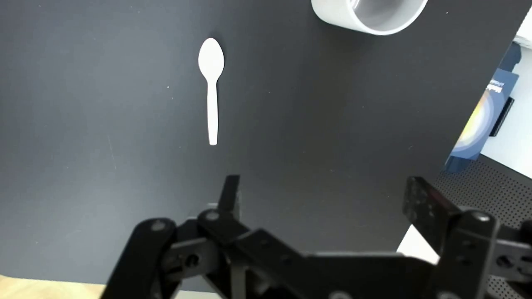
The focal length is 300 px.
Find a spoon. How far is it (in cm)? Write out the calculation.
Position in the image: (211, 62)
Edge pixels: (211, 37), (211, 145)
Size in pixels = 145 - 37 = 108 px
True size ≈ 14.7 cm
Depth = focal length · true size / size in pixels = 300 · 14.7 / 108 = 40.8 cm
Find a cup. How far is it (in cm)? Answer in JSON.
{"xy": [337, 14], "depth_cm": 30.8}
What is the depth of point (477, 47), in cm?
46.1
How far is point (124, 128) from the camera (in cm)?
41.2
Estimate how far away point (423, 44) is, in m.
0.442
